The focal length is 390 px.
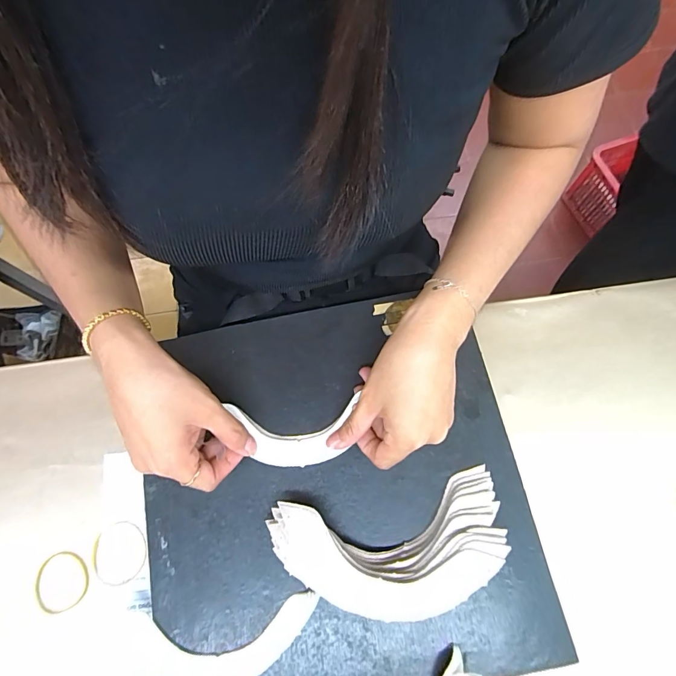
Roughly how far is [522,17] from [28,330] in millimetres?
1102

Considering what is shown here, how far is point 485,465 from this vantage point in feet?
1.059

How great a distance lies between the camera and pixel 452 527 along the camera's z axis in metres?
0.292

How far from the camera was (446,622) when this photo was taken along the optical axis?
29.0cm

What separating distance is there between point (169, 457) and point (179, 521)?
3.27 inches

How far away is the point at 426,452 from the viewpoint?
329mm

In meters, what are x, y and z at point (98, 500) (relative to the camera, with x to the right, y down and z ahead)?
(-0.209, 0.141, 0.341)

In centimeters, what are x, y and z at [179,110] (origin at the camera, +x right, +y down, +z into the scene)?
(-7.5, -10.7, 18.5)

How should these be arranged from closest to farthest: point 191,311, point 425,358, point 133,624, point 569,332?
point 425,358, point 133,624, point 569,332, point 191,311

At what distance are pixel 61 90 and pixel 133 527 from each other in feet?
1.049

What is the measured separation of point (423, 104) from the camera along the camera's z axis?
198 millimetres

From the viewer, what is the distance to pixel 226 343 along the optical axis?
0.363 meters

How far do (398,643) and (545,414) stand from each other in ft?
0.735

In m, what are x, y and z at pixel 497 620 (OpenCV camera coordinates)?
(0.117, 0.207, 0.288)

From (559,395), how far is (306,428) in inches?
9.27

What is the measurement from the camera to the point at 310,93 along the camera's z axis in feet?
0.549

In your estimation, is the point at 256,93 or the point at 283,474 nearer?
the point at 256,93

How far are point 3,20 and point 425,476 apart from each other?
1.146ft

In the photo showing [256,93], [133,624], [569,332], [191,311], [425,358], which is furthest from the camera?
[191,311]

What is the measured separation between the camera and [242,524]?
0.314m

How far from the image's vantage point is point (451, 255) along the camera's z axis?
11.90 inches

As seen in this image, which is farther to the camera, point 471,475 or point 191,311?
point 191,311

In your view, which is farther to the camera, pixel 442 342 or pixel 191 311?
pixel 191 311
